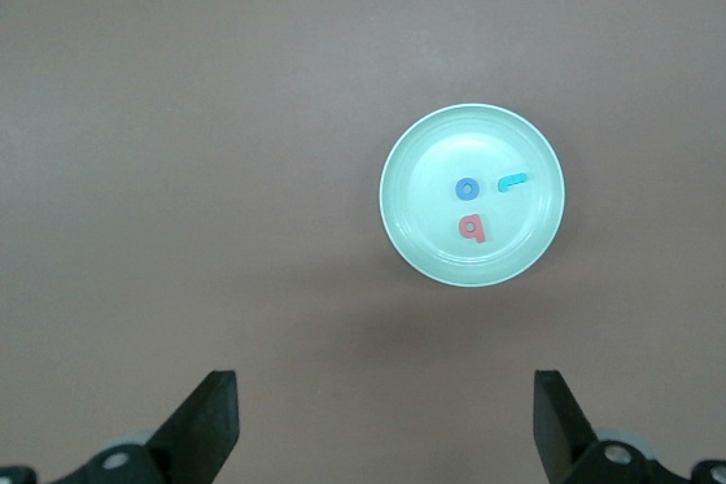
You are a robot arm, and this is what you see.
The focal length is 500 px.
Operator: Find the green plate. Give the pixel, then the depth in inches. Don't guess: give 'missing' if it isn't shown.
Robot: (415, 205), 21.9 in
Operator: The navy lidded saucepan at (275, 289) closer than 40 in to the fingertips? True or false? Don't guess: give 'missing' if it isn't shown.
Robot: missing
